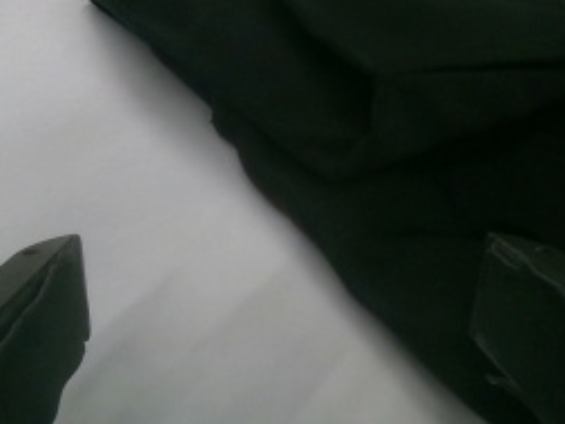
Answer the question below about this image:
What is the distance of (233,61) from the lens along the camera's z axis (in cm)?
14.8

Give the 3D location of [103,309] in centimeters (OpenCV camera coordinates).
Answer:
(-4.5, 2.5, 11.8)

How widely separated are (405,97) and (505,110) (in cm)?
3.6

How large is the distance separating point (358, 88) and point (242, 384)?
9.4 cm

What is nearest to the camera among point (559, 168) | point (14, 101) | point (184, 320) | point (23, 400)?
point (23, 400)

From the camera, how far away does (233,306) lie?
12.7 centimetres

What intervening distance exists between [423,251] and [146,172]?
0.265ft

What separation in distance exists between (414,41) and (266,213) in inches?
2.80

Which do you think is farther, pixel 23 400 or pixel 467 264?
pixel 467 264

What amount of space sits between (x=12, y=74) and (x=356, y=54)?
110 millimetres

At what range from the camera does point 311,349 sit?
125mm

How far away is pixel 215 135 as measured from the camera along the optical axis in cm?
15.6

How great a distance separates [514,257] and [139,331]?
0.08m

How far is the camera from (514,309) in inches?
3.35

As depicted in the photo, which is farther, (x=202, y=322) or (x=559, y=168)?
(x=559, y=168)

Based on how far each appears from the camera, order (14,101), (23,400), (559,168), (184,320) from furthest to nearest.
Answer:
(559,168) → (14,101) → (184,320) → (23,400)

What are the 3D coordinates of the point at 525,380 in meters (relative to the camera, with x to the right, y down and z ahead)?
(0.040, 0.028, 0.082)

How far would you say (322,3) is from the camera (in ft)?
0.49

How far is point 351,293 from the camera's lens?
0.12 metres

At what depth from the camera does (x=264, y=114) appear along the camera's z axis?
141 millimetres

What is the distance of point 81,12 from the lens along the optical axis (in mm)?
173

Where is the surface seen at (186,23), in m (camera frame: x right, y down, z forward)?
(-0.031, -0.059, 0.152)

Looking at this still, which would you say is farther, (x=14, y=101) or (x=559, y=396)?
(x=14, y=101)
